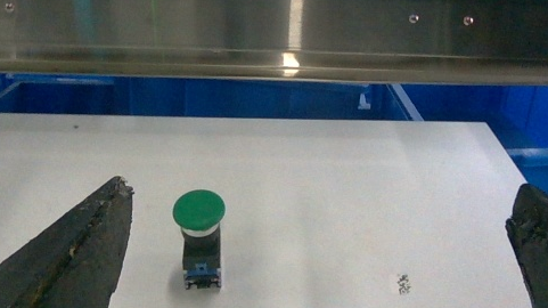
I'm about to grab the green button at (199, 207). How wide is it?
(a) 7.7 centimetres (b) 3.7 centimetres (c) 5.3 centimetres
(b)
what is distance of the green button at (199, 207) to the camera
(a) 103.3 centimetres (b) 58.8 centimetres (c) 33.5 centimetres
(c)
